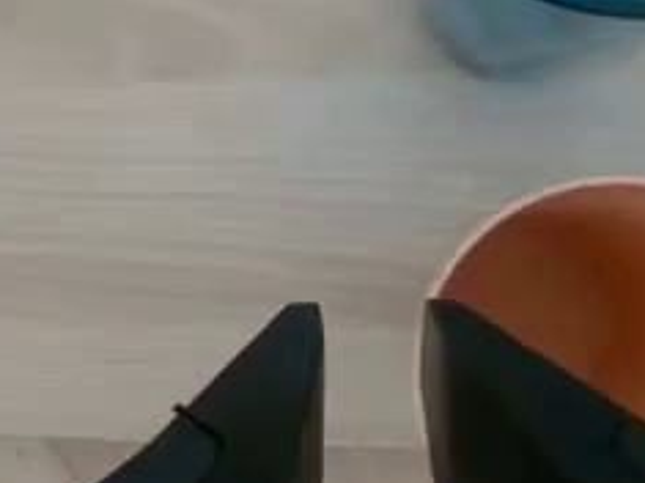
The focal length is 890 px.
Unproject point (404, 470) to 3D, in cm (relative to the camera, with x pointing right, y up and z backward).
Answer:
(3.1, -8.7, -34.8)

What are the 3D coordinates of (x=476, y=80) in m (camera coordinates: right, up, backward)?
(0.052, 0.054, -0.299)

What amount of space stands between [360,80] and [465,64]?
3.6cm

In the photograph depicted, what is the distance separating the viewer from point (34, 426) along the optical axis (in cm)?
31.5

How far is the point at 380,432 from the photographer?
305mm

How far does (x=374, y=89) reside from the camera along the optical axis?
0.302 meters

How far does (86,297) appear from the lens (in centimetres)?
31.2

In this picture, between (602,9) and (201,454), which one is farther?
(602,9)

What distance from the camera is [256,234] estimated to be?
0.306 metres

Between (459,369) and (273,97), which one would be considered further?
(273,97)

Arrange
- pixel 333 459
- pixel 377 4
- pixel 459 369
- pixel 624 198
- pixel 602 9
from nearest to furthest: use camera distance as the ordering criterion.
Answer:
pixel 459 369 → pixel 602 9 → pixel 624 198 → pixel 377 4 → pixel 333 459

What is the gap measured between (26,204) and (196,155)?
0.211ft

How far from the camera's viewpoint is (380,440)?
30.5cm

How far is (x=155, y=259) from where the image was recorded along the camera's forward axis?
0.309 meters

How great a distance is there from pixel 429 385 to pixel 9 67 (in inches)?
10.09

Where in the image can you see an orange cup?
(638, 349)

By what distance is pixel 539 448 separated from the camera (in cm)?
7.0

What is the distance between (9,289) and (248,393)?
0.844 feet
